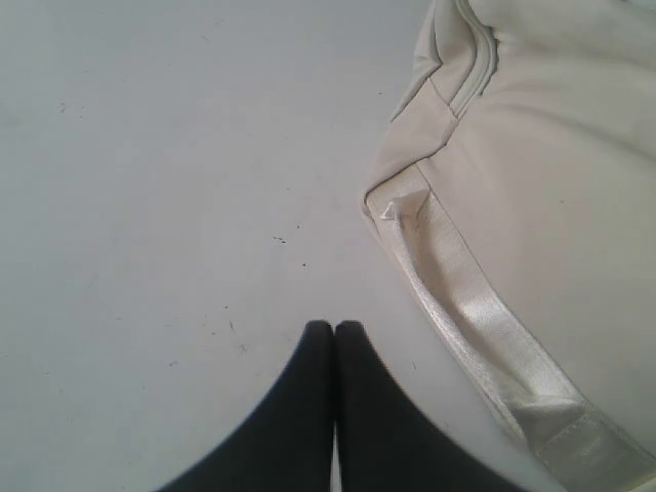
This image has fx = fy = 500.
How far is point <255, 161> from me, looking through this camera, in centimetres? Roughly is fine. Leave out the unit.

39

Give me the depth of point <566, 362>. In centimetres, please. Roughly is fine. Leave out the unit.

21

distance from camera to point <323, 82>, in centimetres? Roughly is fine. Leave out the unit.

47

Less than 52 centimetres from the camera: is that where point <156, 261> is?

Yes.

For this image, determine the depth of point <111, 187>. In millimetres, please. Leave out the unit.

365

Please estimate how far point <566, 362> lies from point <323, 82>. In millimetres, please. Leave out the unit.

339

